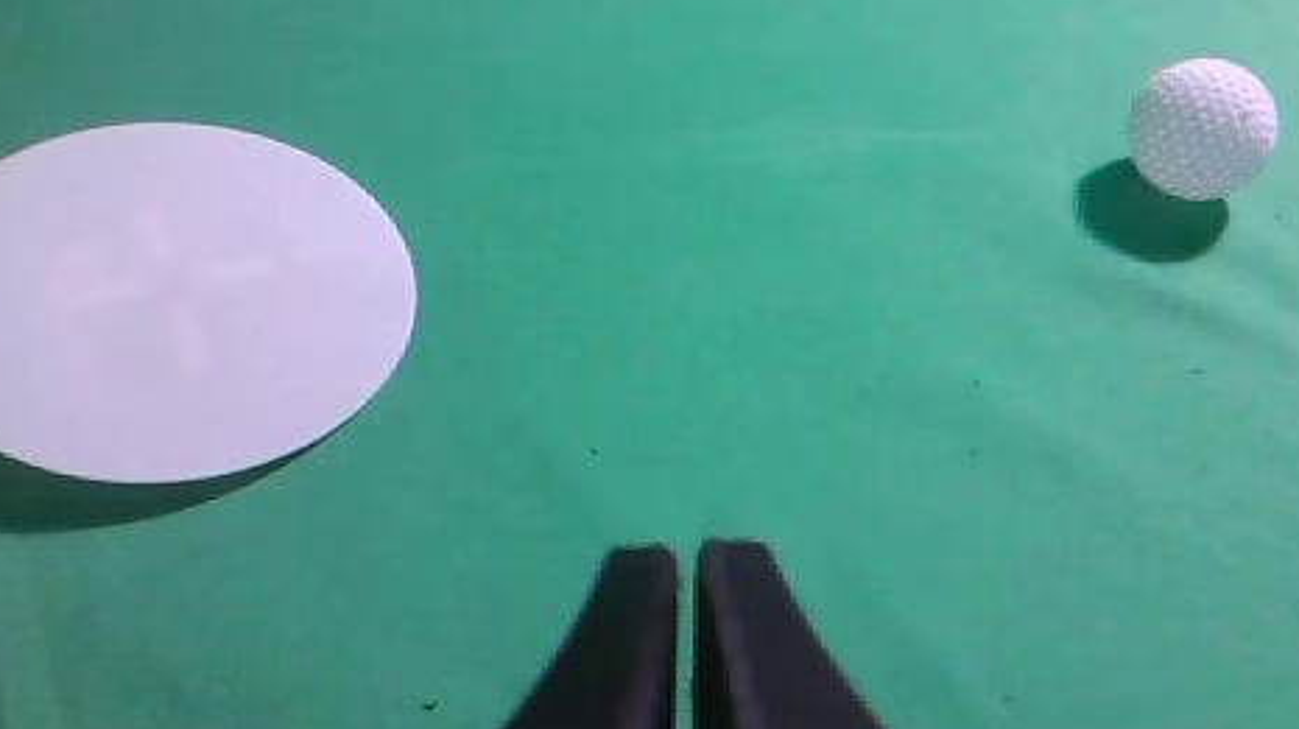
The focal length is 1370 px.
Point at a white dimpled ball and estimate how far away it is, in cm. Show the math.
Pixel: (1202, 118)
Endpoints: (1205, 60), (1205, 199)
Size in pixels = 199 - 60 = 139 px
Physical size ≈ 3.9 cm
Depth = focal length · physical size / size in pixels = 1370 · 3.9 / 139 = 38.4 cm
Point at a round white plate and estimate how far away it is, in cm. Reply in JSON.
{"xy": [157, 300], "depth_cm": 33.6}
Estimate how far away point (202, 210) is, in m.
0.359
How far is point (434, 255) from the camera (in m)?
0.367
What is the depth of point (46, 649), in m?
0.278
